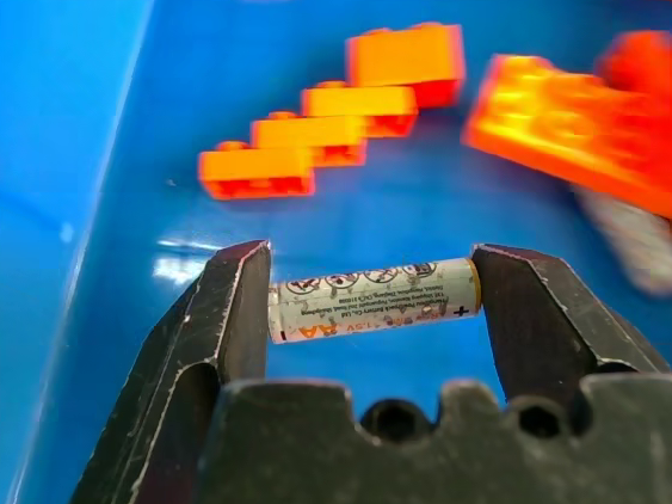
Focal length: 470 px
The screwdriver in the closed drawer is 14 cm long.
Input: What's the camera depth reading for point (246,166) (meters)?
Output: About 0.136 metres.
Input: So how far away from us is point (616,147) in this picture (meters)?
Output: About 0.124 metres.
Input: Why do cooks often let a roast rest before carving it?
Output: Resting helps the meat hold on to more of its juices when it is carved.
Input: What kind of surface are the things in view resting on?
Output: A shiny blue surface
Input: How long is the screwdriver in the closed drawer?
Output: The screwdriver in the closed drawer is 14 cm long.
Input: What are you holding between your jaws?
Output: An AA battery
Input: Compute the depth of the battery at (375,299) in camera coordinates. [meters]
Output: About 0.106 metres.
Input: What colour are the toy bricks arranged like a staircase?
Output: The toy bricks arranged like a staircase are orange.
